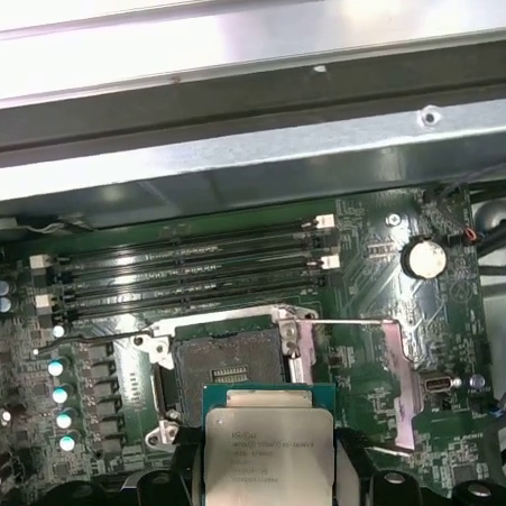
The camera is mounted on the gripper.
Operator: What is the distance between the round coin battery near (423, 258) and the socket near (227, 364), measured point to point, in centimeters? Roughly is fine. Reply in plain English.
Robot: The real-world distance between the round coin battery near (423, 258) and the socket near (227, 364) is approximately 12 cm.
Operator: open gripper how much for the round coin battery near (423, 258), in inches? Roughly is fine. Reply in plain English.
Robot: Width-wise, the round coin battery near (423, 258) comes in at 1 in.
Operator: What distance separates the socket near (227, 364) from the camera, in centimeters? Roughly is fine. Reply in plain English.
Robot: From where the picture was taken, the socket near (227, 364) is about 24 cm away.
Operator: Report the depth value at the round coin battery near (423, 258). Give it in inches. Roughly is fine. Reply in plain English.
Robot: The round coin battery near (423, 258) is at a depth of 9 in.
